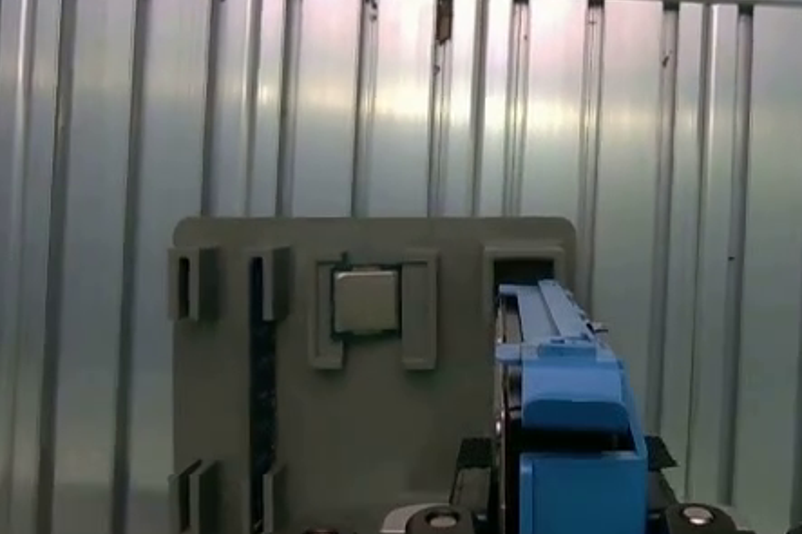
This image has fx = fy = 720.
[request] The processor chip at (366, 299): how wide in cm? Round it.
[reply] About 3 cm
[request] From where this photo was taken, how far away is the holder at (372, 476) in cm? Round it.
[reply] About 37 cm
